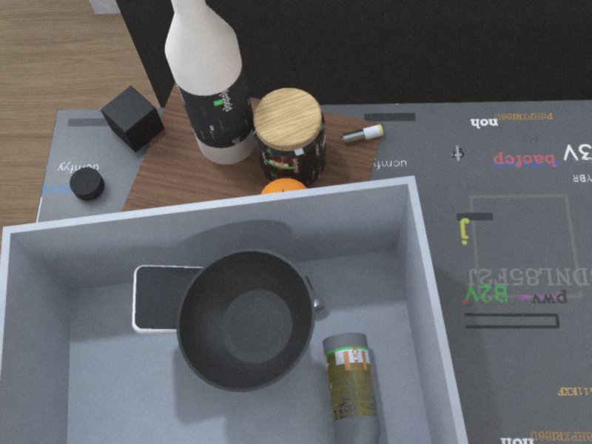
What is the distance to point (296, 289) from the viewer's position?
2.169ft

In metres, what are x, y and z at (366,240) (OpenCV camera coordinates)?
(0.079, 0.021, 0.795)

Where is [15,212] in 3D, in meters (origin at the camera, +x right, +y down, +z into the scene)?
(-0.755, -0.027, 1.915)

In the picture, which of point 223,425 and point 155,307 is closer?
point 155,307

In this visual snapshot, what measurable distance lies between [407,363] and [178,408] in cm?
25.3

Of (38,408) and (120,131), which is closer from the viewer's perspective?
(38,408)

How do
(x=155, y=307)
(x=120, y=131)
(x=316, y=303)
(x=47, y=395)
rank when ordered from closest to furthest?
1. (x=155, y=307)
2. (x=47, y=395)
3. (x=316, y=303)
4. (x=120, y=131)

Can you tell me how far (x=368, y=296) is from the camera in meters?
0.81

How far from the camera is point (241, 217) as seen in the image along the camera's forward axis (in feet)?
2.32

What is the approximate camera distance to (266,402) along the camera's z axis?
767 mm

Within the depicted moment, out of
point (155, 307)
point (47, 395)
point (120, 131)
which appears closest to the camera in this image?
point (155, 307)

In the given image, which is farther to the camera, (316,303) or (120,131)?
(120,131)

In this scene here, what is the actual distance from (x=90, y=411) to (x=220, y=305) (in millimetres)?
215

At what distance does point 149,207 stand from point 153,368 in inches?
7.89

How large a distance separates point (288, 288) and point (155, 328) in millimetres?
131

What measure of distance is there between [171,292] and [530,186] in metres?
0.45

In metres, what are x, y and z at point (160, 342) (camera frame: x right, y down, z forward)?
(-0.152, 0.136, 0.802)

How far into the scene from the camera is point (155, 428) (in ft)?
2.50

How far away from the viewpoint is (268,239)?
762 mm

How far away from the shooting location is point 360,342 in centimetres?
74.5

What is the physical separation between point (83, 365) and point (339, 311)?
0.29 m

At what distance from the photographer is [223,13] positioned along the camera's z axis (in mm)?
1254

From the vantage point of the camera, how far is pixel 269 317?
0.68 m
